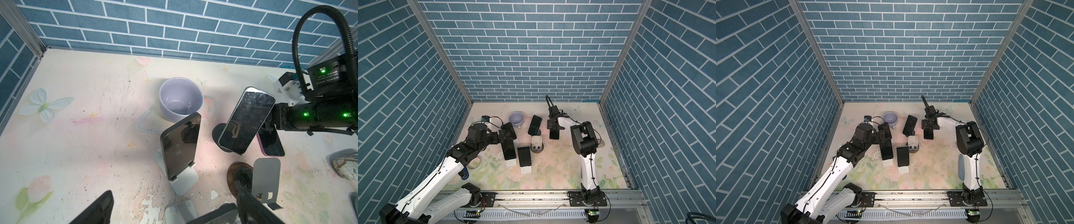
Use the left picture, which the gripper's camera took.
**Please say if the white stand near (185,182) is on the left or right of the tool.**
right

